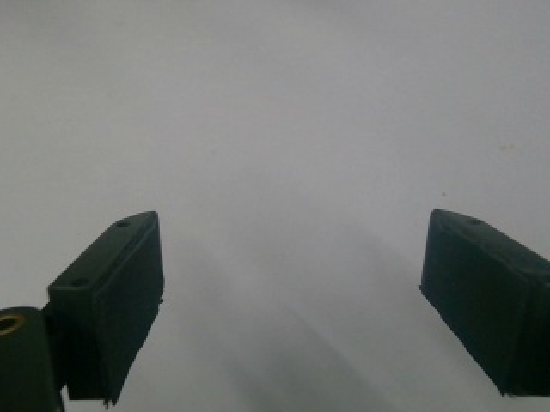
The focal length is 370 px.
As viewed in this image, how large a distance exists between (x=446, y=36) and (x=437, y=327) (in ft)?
0.66

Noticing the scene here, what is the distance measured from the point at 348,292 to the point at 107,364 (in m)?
0.10

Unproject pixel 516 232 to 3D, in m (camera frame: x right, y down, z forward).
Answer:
(0.104, 0.012, 0.164)

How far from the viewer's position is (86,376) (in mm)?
65

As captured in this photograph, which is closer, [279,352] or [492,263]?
[492,263]

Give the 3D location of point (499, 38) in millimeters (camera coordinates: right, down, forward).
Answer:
(149, -112, 253)

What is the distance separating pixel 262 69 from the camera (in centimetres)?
22.1

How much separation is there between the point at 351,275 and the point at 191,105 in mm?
122

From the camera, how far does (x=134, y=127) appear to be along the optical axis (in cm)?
18.8

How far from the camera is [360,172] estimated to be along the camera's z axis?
179mm

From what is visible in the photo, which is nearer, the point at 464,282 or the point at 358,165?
the point at 464,282

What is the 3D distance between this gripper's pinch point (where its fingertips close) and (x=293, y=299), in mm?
41

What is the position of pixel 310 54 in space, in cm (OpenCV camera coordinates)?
(2.2, -9.4, 23.2)

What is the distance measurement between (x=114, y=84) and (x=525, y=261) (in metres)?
0.21

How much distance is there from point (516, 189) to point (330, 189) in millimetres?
88

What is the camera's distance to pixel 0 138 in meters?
0.18

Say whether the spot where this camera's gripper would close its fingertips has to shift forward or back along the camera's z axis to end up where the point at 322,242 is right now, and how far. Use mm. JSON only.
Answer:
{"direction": "forward", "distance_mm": 44}

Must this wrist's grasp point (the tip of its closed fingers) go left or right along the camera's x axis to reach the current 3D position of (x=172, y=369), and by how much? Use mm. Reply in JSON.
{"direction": "left", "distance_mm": 39}

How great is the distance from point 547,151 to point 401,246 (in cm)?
10.3

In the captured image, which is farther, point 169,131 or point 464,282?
point 169,131

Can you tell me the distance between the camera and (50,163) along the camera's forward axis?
17.3 cm

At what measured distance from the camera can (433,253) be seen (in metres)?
0.09

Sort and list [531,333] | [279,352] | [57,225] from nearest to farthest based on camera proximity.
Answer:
[531,333] → [279,352] → [57,225]

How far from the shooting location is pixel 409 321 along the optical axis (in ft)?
0.46

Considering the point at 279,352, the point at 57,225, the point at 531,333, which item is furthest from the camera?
the point at 57,225

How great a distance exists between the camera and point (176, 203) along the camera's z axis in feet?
0.54

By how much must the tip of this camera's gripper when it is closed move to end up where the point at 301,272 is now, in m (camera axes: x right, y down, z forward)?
(0.006, 0.020, 0.036)
